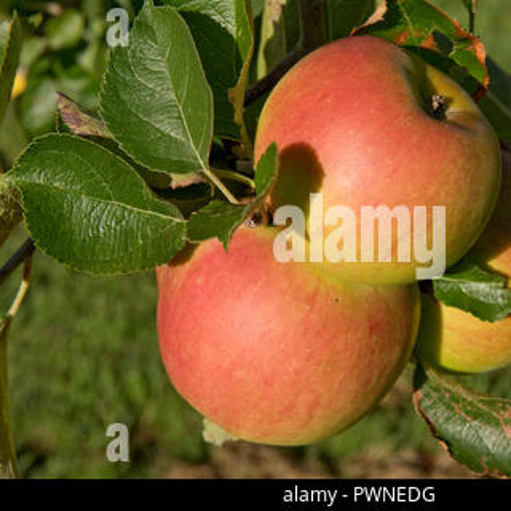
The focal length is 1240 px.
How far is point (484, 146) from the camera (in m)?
0.35
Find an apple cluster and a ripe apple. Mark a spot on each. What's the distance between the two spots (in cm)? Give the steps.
Apple cluster: at (358, 308), depth ≈ 36.8 cm
Ripe apple: at (278, 339), depth ≈ 36.0 cm
Difference in the image plane ≈ 2.5 cm
Depth difference = 36.8 − 36.0 = 0.8 cm
Total distance = √(difference in the image plane² + depth difference²) = √(2.5² + 0.8²) = 2.6 cm
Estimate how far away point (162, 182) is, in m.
0.38
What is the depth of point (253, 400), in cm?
36.8
